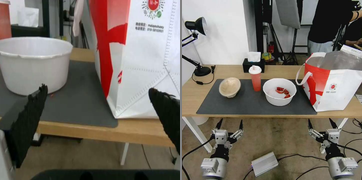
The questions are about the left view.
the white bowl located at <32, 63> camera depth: 28 centimeters
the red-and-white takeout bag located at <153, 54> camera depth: 25 centimeters
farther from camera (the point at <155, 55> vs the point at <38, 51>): the point at <38, 51>
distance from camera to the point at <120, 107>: 27 centimeters
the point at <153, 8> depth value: 23 centimeters
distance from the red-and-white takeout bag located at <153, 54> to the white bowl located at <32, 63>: 27 centimeters
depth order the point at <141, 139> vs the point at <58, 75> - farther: the point at <58, 75>
